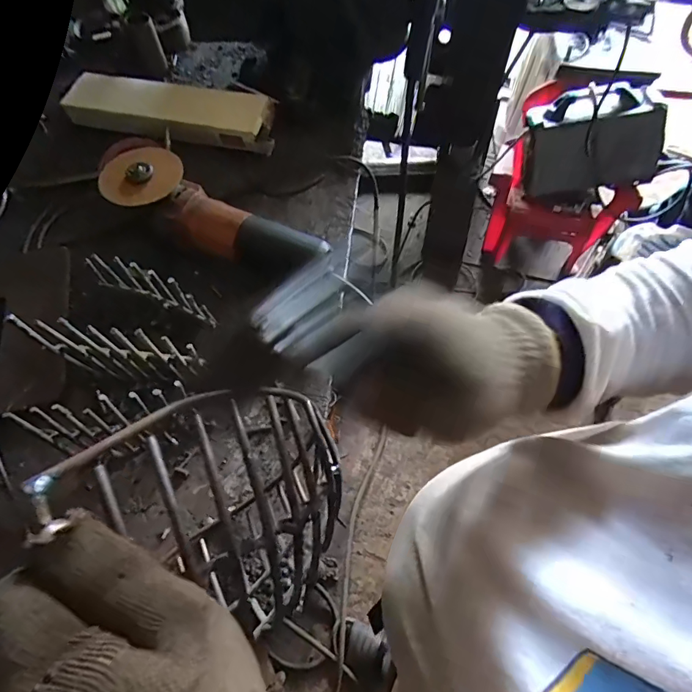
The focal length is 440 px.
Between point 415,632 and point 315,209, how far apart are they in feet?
1.583

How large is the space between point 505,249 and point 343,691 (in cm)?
141.5

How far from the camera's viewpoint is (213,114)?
0.616 meters

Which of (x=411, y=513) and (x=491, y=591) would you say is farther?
(x=411, y=513)

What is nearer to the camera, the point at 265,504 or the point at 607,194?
the point at 265,504

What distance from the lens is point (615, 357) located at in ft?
0.904

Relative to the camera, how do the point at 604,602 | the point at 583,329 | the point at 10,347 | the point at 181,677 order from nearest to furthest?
the point at 181,677 → the point at 604,602 → the point at 583,329 → the point at 10,347

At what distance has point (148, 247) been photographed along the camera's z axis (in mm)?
560

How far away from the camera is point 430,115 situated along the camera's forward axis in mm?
1423

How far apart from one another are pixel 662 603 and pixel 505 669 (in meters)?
0.072

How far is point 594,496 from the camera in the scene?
0.785 feet

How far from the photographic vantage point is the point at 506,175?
1.452 meters

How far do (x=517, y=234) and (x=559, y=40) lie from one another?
577 mm

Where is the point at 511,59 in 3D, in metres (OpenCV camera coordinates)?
(0.512, -0.886, 1.355)

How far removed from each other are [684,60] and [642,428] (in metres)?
2.650

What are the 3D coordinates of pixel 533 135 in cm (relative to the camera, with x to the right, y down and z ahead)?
(57.4, -64.5, 134.0)

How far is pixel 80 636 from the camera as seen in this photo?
0.143 m

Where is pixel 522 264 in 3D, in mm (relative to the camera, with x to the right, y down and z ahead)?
(647, -299, 1605)

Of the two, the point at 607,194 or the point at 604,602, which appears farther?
the point at 607,194

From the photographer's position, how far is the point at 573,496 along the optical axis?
9.93 inches

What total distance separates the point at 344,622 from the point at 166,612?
1114mm

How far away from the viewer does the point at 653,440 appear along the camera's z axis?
0.725 feet

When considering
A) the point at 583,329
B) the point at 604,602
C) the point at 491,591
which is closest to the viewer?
the point at 604,602
